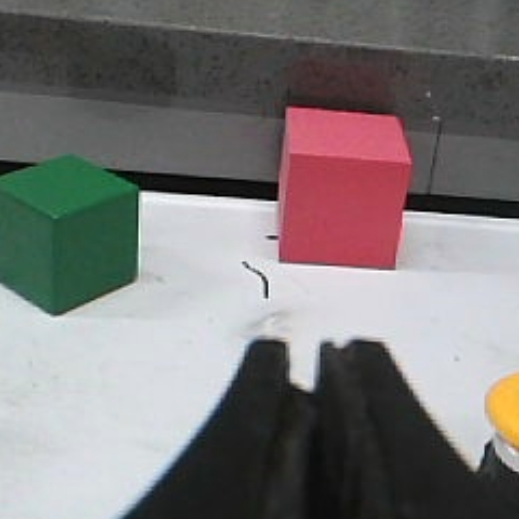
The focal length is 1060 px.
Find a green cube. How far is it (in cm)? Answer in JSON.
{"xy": [59, 217], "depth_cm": 44.1}
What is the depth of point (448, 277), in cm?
52.7
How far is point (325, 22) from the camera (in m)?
0.58
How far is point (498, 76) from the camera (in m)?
0.56
